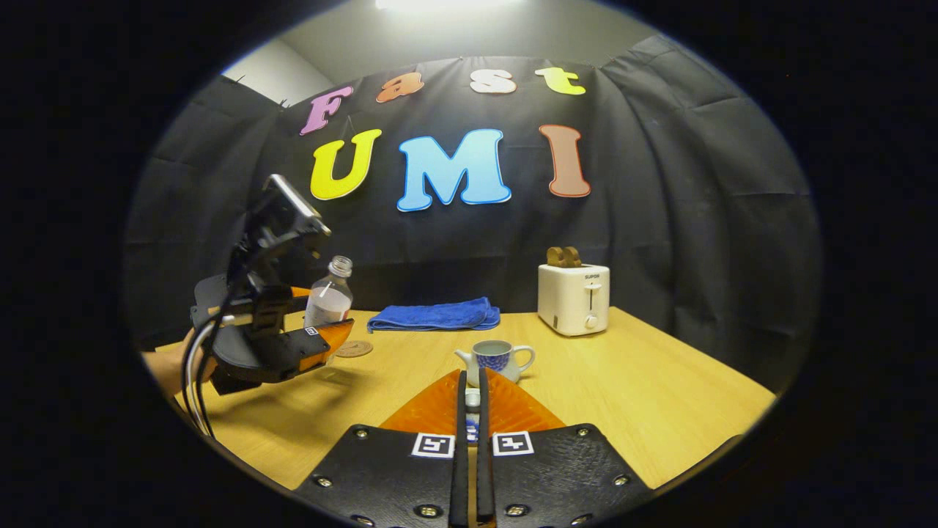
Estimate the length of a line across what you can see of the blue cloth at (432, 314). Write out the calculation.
Physical size ~ 35.0 cm
Edges: (374, 316), (499, 313)
Size in the image = sqrt((499 - 374)**2 + (316 - 313)**2) = 125 px
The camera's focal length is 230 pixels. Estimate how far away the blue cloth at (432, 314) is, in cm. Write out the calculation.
Depth = focal length * physical size / size in the image = 230 * 35.0 / 125 = 64.4 cm
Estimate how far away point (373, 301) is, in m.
0.752
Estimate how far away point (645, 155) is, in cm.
55.5
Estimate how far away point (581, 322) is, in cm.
45.1
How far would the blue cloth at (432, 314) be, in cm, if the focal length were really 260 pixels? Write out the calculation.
Depth = focal length * physical size / size in the image = 260 * 35.0 / 125 = 72.8 cm
